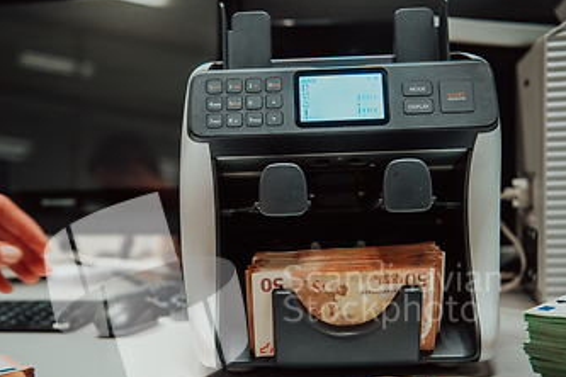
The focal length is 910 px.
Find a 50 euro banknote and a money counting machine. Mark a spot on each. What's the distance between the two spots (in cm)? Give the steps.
50 euro banknote: at (342, 294), depth ≈ 68.3 cm
Money counting machine: at (340, 189), depth ≈ 73.7 cm
Difference across the image ≈ 8.4 cm
Depth difference = 73.7 - 68.3 = 5.4 cm
Distance = √(difference across the image² + depth difference²) = √(8.4² + 5.4²) = 10.0 cm
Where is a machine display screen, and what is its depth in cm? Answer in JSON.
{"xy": [342, 97], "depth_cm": 67.7}
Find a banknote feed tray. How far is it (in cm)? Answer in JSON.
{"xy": [347, 338], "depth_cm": 68.3}
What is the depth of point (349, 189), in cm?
73.6
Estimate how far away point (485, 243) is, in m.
0.690
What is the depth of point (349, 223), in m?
0.769
